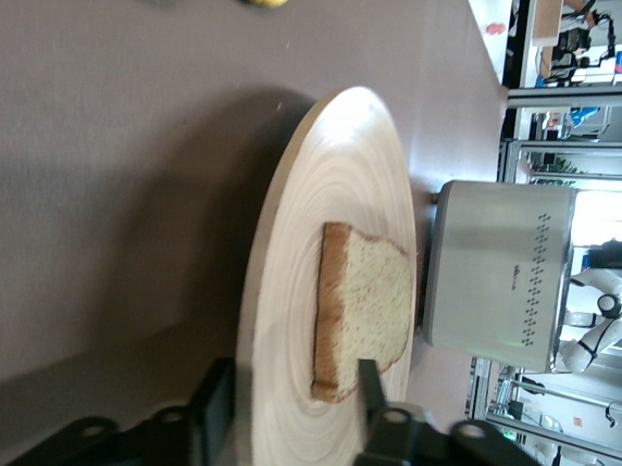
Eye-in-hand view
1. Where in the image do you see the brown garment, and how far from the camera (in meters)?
no brown garment in view
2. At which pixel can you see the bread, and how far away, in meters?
(368,303), 0.30 m
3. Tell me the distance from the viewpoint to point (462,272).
about 0.55 m
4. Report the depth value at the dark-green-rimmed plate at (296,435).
not in frame
